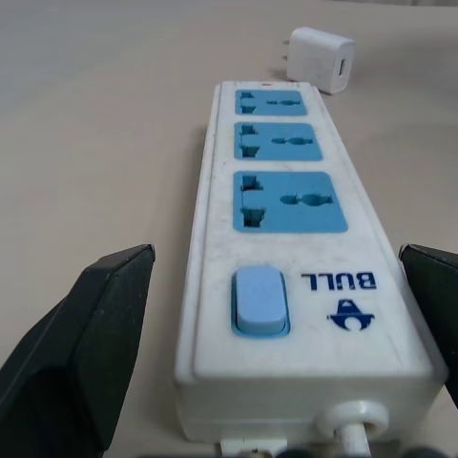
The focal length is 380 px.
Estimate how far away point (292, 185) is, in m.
0.12
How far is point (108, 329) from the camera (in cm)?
7.2
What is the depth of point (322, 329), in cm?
7.9
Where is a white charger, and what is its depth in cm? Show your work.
Position in the image: (321, 56)
Endpoints: (288, 52), (350, 68)
Size in the image = √((350 − 288)² + (68 − 52)²) = 64 px
Real size ≈ 4.7 cm
Distance = focal length × real size / size in the image = 380 × 4.7 / 64 = 27.9 cm
